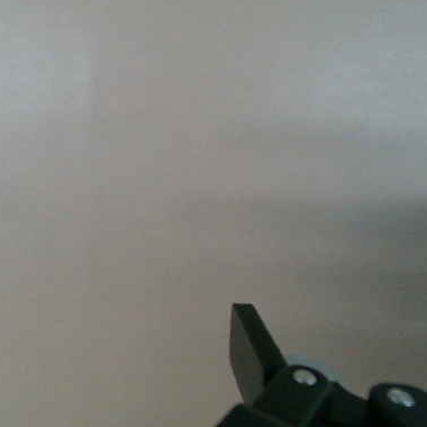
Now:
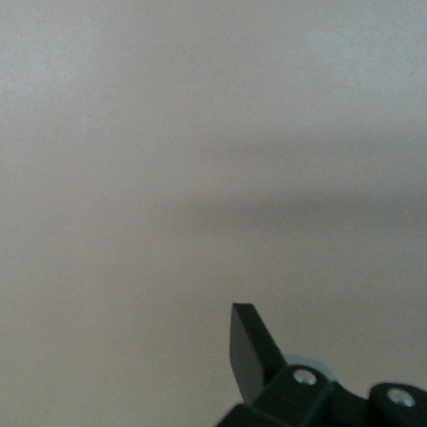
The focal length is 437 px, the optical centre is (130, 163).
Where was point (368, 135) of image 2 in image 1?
[277, 220]
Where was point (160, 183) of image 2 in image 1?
[53, 255]
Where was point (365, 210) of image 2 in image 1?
[272, 299]
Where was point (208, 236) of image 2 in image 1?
[102, 313]
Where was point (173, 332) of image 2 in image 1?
[63, 410]
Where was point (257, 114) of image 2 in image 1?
[158, 189]
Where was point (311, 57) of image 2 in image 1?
[218, 133]
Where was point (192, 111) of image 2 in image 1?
[89, 182]
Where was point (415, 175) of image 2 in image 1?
[327, 266]
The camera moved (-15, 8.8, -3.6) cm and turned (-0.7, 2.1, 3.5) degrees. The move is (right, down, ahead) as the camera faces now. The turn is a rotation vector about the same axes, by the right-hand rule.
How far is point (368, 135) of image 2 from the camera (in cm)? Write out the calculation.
Same point in image 1: (277, 220)
Lens distortion: small
Without the rotation = (277, 220) rotated by (0.7, -2.1, -3.5) degrees = (262, 205)
Disparity in x = 262 - 368 = -106 px
Pixels from centre = 262 - 130 = 132 px
Depth = (focal length * move right - pixels from centre * move ahead) / disparity = (437 * (-15) - 132 * (-3.6)) / (-106) = (-6555 - (-475.2)) / (-106) = -6079.8 / (-106) = 57.4 cm
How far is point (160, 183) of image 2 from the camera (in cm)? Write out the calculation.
Same point in image 1: (53, 255)
Lens distortion: small
Without the rotation = (53, 255) rotated by (0.7, -2.1, -3.5) degrees = (42, 255)
Disparity in x = 42 - 160 = -118 px
Pixels from centre = 42 - 130 = -88 px
Depth = (focal length * move right - pixels from centre * move ahead) / disparity = (437 * (-15) - (-88) * (-3.6)) / (-118) = (-6555 - 316.8) / (-118) = -6871.8 / (-118) = 58.2 cm
